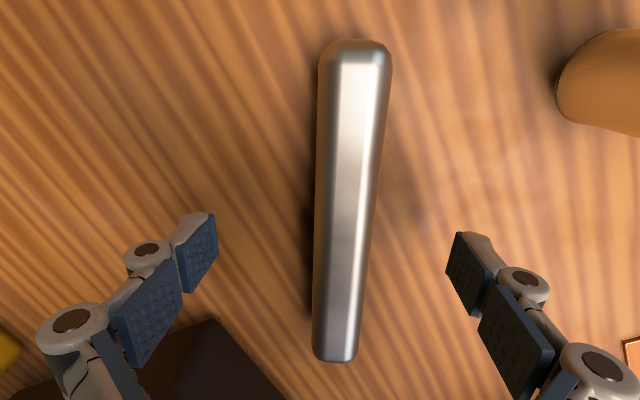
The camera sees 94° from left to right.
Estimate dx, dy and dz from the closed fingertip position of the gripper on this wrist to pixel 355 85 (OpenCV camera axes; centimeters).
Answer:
(0.8, -6.3, -2.4)

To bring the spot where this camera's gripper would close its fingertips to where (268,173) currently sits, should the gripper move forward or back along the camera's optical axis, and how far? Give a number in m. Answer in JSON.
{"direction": "forward", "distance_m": 0.026}

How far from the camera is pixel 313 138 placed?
0.507 feet

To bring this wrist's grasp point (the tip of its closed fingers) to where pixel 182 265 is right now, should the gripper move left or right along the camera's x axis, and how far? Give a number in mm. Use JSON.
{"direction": "left", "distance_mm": 57}

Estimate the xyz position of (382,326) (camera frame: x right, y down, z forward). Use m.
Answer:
(0.043, 0.087, 0.207)

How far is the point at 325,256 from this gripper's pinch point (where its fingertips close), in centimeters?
1.5

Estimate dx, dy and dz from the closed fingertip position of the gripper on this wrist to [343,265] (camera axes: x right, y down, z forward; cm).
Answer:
(0.6, 1.3, 1.2)

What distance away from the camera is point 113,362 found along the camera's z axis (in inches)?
2.72

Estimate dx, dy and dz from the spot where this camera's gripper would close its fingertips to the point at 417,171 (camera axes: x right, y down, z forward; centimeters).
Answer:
(4.6, -3.4, 2.0)

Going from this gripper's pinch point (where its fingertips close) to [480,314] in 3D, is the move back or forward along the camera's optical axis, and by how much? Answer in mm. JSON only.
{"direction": "back", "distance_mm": 24}

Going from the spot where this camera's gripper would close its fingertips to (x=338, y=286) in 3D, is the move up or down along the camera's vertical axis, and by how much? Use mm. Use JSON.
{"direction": "down", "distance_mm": 26}

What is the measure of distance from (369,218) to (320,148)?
0.040 m

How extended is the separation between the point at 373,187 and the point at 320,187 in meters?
0.024

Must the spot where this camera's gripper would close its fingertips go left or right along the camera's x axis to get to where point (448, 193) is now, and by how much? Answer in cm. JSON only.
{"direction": "right", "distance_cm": 6.4}

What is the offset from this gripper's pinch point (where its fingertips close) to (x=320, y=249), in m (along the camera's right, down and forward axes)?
(-0.005, 0.005, 0.012)

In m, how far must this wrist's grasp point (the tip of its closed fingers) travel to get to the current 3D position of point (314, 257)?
0.023

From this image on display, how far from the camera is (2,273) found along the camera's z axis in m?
0.209

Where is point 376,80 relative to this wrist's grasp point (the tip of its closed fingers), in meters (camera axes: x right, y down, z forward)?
(0.016, -0.065, -0.025)

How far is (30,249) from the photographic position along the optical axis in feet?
0.649

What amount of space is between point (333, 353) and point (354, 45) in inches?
6.40
